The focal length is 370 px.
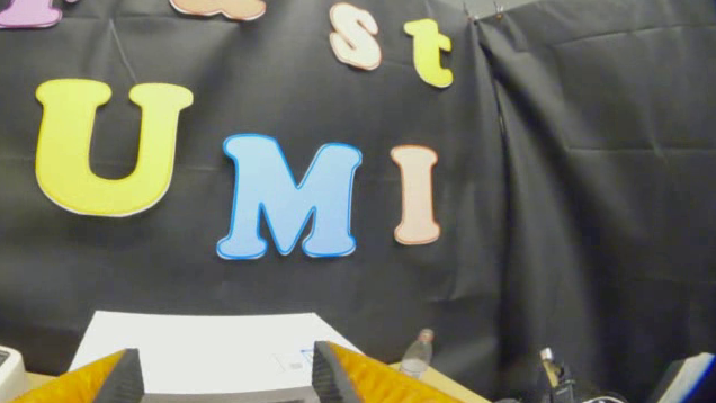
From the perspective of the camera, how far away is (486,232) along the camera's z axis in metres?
1.178

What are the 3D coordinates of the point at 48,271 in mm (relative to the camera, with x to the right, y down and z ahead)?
(-597, 176, 509)

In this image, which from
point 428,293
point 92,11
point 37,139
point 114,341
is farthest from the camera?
point 428,293

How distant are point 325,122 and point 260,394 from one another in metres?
0.730

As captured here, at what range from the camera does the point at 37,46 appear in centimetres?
49.1

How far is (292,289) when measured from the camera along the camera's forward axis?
33.24 inches

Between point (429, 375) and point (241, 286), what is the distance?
59.5 cm

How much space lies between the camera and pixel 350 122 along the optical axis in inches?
37.30

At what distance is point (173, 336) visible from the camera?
47.6 cm

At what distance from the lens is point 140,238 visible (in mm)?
639

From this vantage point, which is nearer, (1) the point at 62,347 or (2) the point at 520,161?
(1) the point at 62,347

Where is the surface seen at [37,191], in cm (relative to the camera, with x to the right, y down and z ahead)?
(-62.0, -1.8, 50.2)

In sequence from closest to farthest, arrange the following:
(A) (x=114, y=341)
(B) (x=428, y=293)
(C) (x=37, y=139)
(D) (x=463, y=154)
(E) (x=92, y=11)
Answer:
(A) (x=114, y=341) → (C) (x=37, y=139) → (E) (x=92, y=11) → (B) (x=428, y=293) → (D) (x=463, y=154)

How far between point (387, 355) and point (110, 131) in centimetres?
99.3

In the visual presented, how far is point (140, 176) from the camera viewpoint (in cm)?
63.7

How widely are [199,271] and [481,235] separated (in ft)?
2.919

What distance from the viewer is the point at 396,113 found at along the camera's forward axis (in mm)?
1042

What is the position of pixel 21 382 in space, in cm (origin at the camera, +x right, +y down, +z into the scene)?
(-54.7, 39.9, 35.2)

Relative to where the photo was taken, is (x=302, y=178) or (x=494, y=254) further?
(x=494, y=254)

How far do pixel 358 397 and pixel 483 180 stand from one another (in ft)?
3.872

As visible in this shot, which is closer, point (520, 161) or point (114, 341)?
point (114, 341)

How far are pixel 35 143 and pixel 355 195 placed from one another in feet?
2.556

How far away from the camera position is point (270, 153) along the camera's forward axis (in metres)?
0.816
